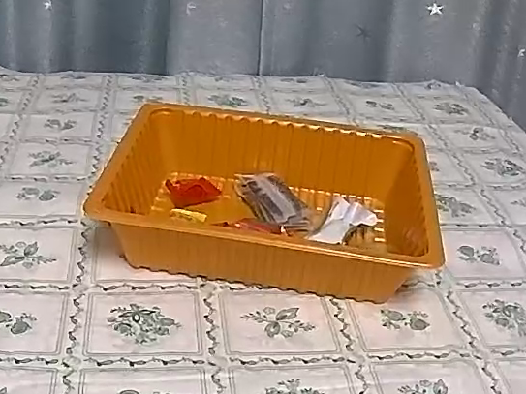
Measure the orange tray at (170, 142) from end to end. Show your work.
True span ≈ 27.5 cm
Edge pixels: (100, 176), (438, 224)
Span in the image = √((438 − 100)² + (224 − 176)²) = 341 px
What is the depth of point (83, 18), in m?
0.972
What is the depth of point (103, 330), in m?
0.526
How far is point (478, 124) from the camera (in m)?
0.887
